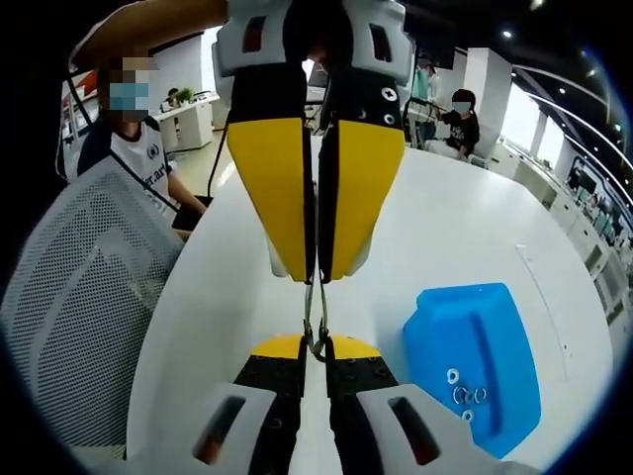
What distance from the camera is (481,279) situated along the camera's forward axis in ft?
0.730

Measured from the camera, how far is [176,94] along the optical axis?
2.153 m

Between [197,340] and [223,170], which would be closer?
[197,340]

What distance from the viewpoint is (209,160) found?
7.316 feet

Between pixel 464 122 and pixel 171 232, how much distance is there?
2.203 metres

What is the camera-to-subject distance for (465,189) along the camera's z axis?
1.372 feet

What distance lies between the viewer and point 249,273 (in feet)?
0.705

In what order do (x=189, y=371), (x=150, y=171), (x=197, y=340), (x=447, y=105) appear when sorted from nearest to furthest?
(x=189, y=371) < (x=197, y=340) < (x=150, y=171) < (x=447, y=105)

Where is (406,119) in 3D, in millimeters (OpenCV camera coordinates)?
(922, -1282, 1771)

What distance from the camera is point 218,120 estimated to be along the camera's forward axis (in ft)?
10.108

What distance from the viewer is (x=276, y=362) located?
7.5 cm

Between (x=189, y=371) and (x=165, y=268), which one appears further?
(x=165, y=268)

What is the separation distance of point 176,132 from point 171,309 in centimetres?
354.0

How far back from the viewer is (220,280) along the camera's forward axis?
0.672ft

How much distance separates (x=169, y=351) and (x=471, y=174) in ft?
2.614

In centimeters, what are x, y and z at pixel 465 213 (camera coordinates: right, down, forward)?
(29.0, -5.7, 33.7)

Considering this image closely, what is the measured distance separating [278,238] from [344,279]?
0.563 ft

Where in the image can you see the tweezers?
(315, 308)
